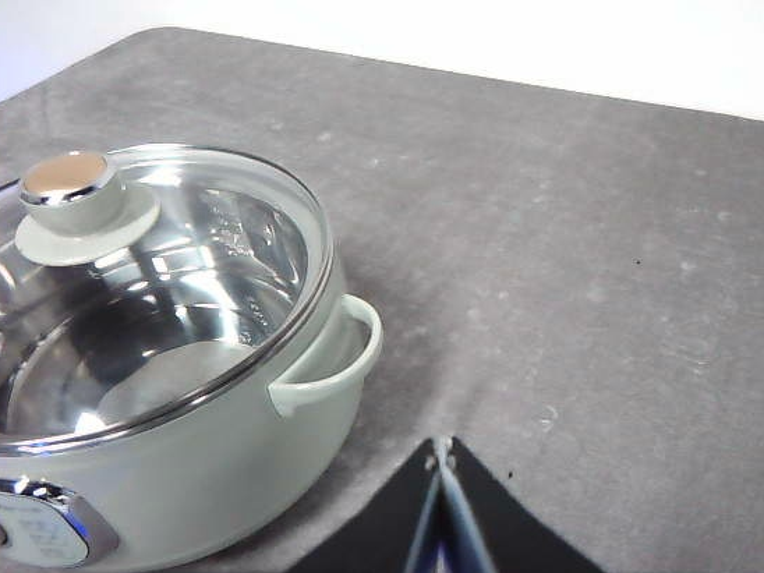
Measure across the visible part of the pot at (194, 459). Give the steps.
Real size ≈ 25.3 cm
Edges: (184, 144), (184, 563)
Apparent size = 563 - 144 = 419 px
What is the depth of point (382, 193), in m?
0.62
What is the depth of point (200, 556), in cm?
34.7
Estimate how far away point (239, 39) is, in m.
0.90
